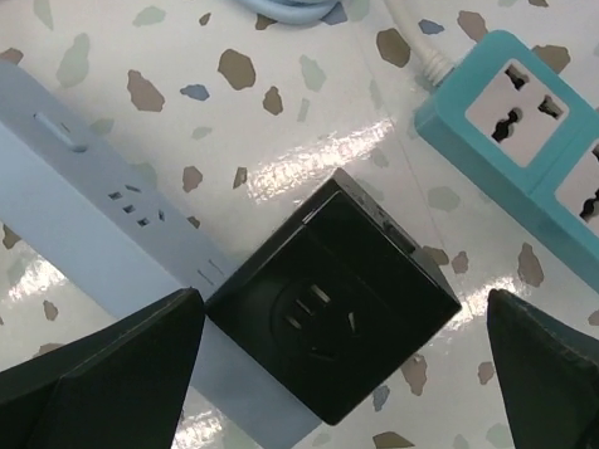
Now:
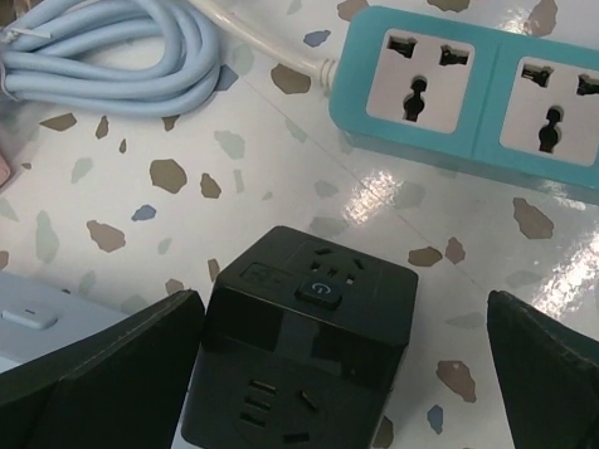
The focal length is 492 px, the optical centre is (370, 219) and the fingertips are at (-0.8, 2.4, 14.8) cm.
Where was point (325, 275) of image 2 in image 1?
[393, 225]
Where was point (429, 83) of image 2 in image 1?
[523, 119]
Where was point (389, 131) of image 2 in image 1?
[475, 139]
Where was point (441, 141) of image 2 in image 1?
[511, 170]
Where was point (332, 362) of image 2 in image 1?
[391, 297]
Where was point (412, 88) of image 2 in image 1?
[508, 115]
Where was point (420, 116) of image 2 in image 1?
[504, 141]
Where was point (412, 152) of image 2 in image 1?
[473, 166]
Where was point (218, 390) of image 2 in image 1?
[272, 285]
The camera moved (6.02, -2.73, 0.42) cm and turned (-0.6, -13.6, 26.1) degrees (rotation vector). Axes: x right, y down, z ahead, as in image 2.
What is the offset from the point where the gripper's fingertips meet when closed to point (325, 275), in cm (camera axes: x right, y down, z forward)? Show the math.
Match in image 1: (393, 225)
Lens distortion: small
With the camera's turn undone = (393, 225) rotated by (0.6, 13.6, -26.1) degrees = (509, 182)
Disparity in x = 509 − 325 = 184 px
Pixels from centre = 509 − 370 = 139 px
Depth = (focal length × move right − pixels from centre × move ahead) / disparity = (492 × 6.02 − 139 × 0.42) / 184 = (2961.84 − 58.38) / 184 = 2903.46 / 184 = 15.8 cm
Right of the camera = (x − centre x) × depth / focal length = (325 − 370) × 15.8 / 492 = -1.4 cm
Down from the camera = (y − centre y) × depth / focal length = (275 − 219) × 15.8 / 492 = 1.8 cm
Offset = (right, down, depth) − fingertips = (-1.4, 1.8, 15.8) − (-0.8, 2.4, 14.8) = (-0.6, -0.6, 1.0) cm
Between the fingers? maybe
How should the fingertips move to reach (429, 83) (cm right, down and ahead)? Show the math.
Match in image 1: (523, 119)
Lens distortion: small
With the camera's turn undone = (523, 119) rotated by (0.6, 13.6, -26.1) degrees = (590, 13)
Disparity in x = 590 − 429 = 161 px
Pixels from centre = 590 − 370 = 220 px
Depth = (focal length × move right − pixels from centre × move ahead) / disparity = (492 × 6.02 − 220 × 0.42) / 161 = (2961.84 − 92.4) / 161 = 2869.44 / 161 = 17.8 cm
Right of the camera = (x − centre x) × depth / focal length = (429 − 370) × 17.8 / 492 = 2.1 cm
Down from the camera = (y − centre y) × depth / focal length = (83 − 219) × 17.8 / 492 = -4.9 cm
Offset = (right, down, depth) − fingertips = (2.1, -4.9, 17.8) − (-0.8, 2.4, 14.8) = (2.9, -7.3, 3.0) cm
Between the fingers? no
